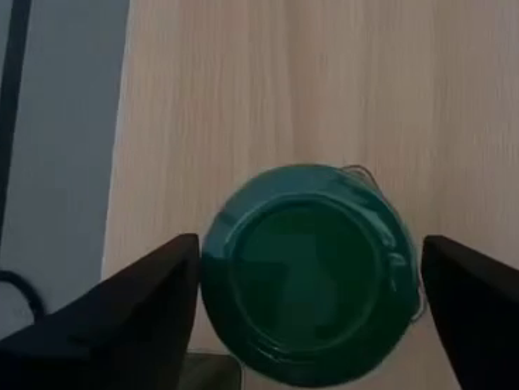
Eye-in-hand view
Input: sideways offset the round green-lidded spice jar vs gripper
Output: 0.3cm left
